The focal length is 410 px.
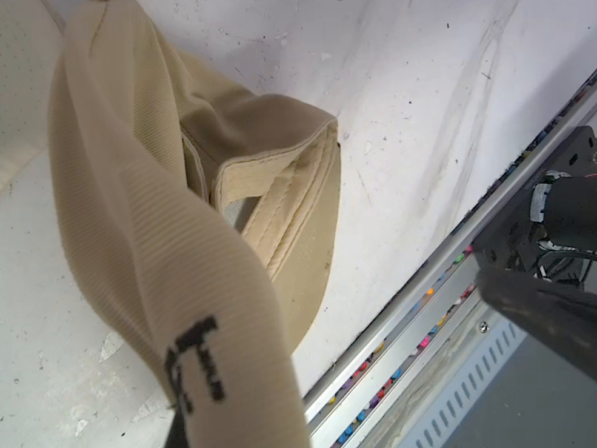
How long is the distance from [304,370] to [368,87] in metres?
0.206

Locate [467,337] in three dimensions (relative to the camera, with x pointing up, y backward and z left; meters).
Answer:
(-0.094, -0.419, -0.146)

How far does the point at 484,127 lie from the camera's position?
0.409 metres

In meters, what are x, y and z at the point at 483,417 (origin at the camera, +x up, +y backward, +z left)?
(-0.167, -0.440, -0.165)

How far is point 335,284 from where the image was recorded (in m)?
0.326

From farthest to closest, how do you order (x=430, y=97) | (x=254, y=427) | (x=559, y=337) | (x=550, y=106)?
(x=550, y=106) → (x=430, y=97) → (x=559, y=337) → (x=254, y=427)

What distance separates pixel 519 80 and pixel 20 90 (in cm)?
43.5

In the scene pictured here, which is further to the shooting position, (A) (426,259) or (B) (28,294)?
(A) (426,259)

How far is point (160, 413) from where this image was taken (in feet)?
0.837

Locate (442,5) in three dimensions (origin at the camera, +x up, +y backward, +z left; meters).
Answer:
(0.175, -0.364, -0.118)

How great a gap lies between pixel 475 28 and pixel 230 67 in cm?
24.8

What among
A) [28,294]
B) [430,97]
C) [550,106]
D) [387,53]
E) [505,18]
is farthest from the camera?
[550,106]

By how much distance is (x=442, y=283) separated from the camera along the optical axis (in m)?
0.396

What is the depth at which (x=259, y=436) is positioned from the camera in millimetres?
65

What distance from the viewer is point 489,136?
0.414 meters

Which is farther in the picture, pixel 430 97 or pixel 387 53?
pixel 430 97

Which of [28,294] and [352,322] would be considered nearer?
[28,294]

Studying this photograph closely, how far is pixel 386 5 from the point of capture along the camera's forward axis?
0.329 m

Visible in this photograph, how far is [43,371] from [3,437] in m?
0.037

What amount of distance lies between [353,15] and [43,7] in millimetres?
237

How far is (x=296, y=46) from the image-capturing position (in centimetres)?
28.4

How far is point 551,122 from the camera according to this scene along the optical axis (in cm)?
46.9

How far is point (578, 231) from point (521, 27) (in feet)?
0.606
